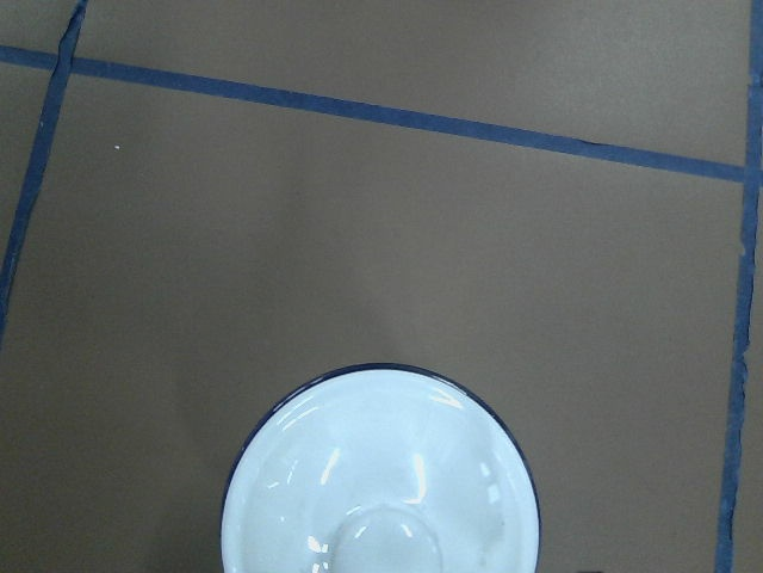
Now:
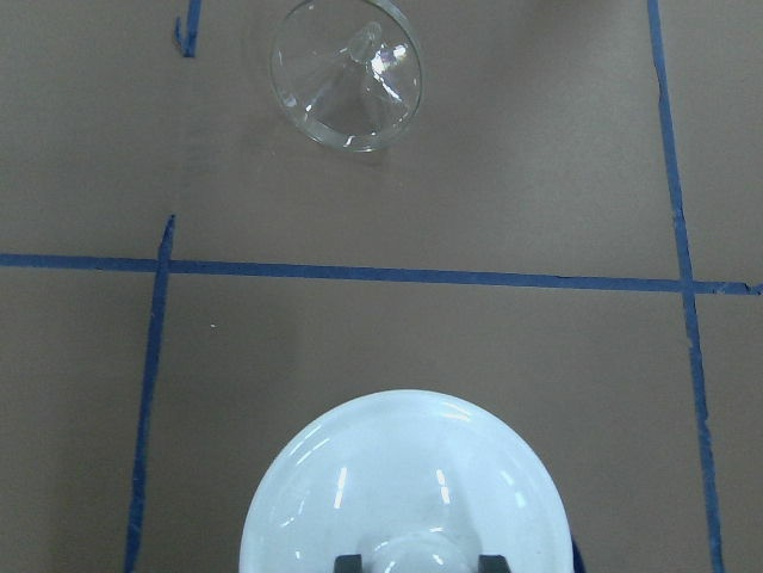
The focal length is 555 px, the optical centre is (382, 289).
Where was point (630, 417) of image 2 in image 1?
[647, 333]
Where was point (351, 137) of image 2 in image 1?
out of view
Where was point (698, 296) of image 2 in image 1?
[760, 190]
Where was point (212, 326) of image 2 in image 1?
[117, 148]
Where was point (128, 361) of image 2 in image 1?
[4, 179]
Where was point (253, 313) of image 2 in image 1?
[172, 138]
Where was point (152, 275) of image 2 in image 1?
[47, 73]
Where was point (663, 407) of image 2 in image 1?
[693, 327]
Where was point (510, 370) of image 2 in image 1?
[500, 254]
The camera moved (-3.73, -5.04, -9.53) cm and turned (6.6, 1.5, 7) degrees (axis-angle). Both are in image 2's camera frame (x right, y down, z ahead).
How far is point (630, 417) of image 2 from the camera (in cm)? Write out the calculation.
Match in image 1: (647, 333)
Lens distortion: small
Without the rotation = (647, 333) rotated by (-6.6, -1.5, -7) degrees = (640, 365)
Parallax in y = 365 - 417 = -52 px
Pixels from centre = 365 - 289 = 76 px
Depth = (focal length × move down - pixels from centre × move ahead) / parallax = (555 × (-5.04) - 76 × (-9.53)) / (-52) = (-2797.2 - (-724.28)) / (-52) = -2072.92 / (-52) = 39.9 cm
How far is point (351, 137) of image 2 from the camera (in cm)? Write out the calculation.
Match in image 1: out of view, so can't triangulate
Estimated depth ≈ 44.2 cm
